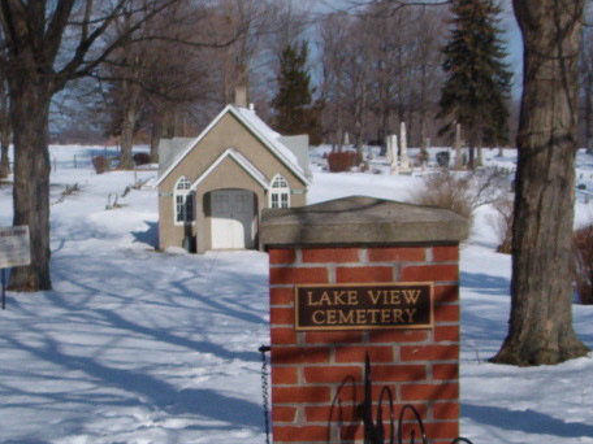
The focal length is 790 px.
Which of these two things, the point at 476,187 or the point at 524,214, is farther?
the point at 476,187

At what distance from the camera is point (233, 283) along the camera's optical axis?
19.6 m

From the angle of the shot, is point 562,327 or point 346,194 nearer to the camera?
point 562,327

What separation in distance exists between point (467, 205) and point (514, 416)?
22038mm

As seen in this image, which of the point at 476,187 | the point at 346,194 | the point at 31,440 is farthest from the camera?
the point at 346,194

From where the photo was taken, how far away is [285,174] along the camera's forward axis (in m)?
27.5

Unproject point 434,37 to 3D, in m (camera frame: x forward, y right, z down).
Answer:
(67.04, 11.80, -15.79)

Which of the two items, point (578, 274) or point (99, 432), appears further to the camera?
point (578, 274)

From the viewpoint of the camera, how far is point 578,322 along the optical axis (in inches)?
464

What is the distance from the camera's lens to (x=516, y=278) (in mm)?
8309

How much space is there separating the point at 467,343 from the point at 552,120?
354 centimetres

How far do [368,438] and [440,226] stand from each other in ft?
3.05

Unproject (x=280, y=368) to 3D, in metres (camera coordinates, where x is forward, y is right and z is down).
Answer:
(3.45, -0.07, 0.64)

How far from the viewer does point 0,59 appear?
1572 centimetres

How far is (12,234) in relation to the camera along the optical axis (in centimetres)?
1526

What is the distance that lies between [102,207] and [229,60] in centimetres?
2930

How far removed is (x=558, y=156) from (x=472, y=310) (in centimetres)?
692

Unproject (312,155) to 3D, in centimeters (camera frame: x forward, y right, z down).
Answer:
(6204, 128, -528)

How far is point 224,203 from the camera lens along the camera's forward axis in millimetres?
27761

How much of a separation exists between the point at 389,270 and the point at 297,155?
89.5 ft

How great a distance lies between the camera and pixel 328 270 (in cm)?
341

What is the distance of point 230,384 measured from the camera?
27.5 ft

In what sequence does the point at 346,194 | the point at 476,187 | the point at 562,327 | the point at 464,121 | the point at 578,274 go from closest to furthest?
the point at 562,327
the point at 578,274
the point at 476,187
the point at 346,194
the point at 464,121
